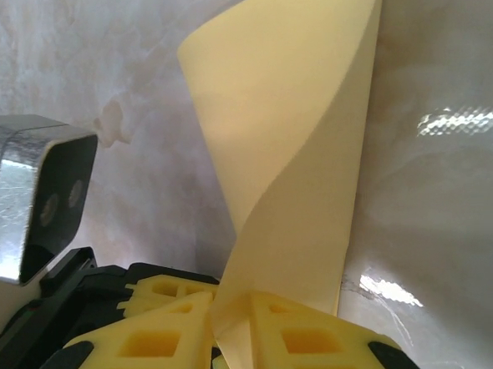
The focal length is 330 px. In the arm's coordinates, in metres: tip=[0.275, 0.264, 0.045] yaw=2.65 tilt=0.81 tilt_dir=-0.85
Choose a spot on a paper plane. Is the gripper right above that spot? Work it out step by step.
Paper plane: at (296, 104)
Where the gripper would land: (234, 305)
Error right in the picture ≈ -0.003 m
Error up in the picture ≈ 0.057 m
Picture right, in the arm's axes = (cos(yaw), sin(yaw)) = (cos(2.65), sin(2.65)) = (-0.882, 0.472)
Picture up, in the arm's axes = (-sin(yaw), cos(yaw)) = (-0.472, -0.882)
Move = error right * picture right + error up * picture up = -0.003 * (-0.882, 0.472) + 0.057 * (-0.472, -0.882) = (-0.024, -0.052) m
Goal = tip + move = (0.275, 0.264) + (-0.024, -0.052) = (0.251, 0.212) m
Distance to move = sqrt((-0.024)^2 + (-0.052)^2) = 0.057 m
Lined up (within 0.02 m)? 0.057 >= 0.02, so no
